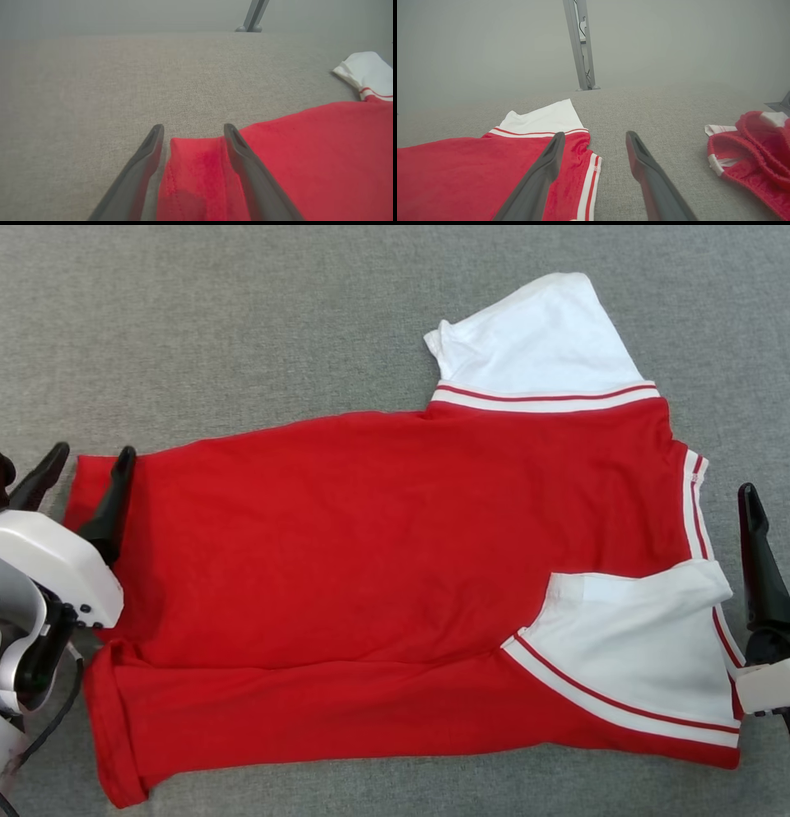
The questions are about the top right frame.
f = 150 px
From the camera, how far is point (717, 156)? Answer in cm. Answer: About 17.0 centimeters.
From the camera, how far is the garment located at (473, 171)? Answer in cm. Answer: About 19.7 centimeters.
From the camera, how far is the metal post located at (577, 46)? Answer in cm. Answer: About 58.7 centimeters.
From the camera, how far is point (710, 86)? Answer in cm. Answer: About 33.2 centimeters.
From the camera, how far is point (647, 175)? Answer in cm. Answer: About 7.3 centimeters.
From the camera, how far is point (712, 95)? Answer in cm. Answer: About 30.0 centimeters.
